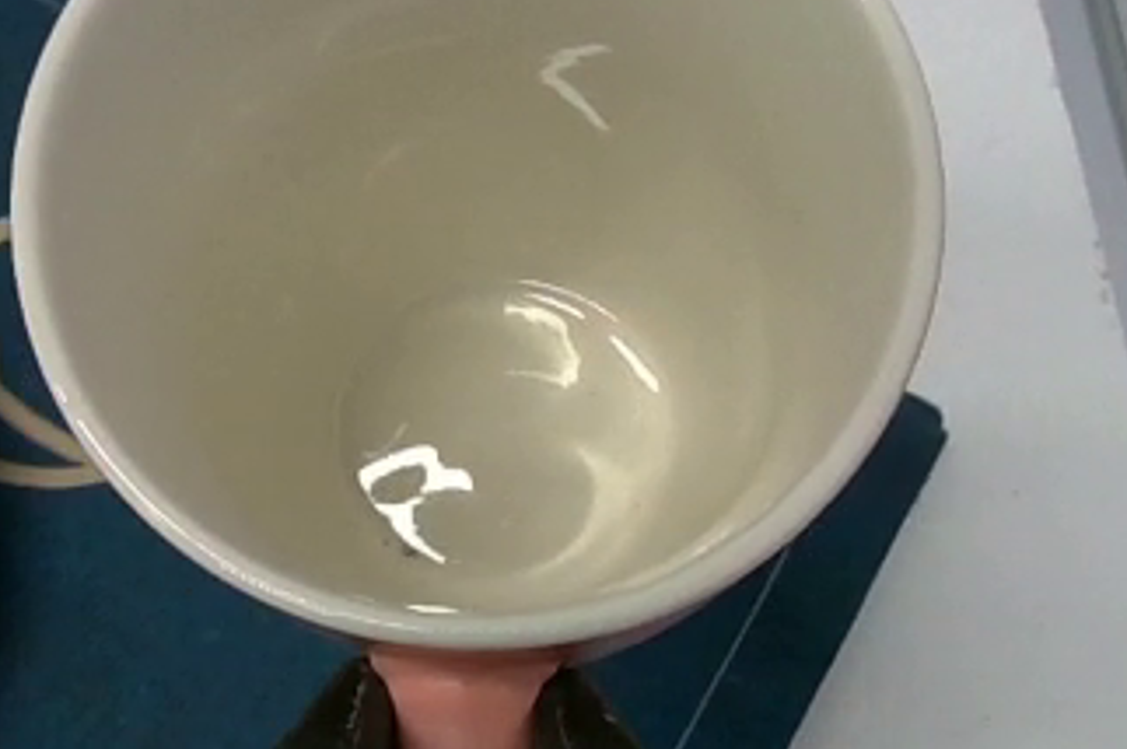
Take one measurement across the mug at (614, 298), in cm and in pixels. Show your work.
True span ≈ 7.4 cm
Opposite edges: (179, 547), (930, 119)
Span in the image = √((930 - 179)² + (547 - 119)²) = 864 px
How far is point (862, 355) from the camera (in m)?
0.12
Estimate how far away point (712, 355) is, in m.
0.16
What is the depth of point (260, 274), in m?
0.15
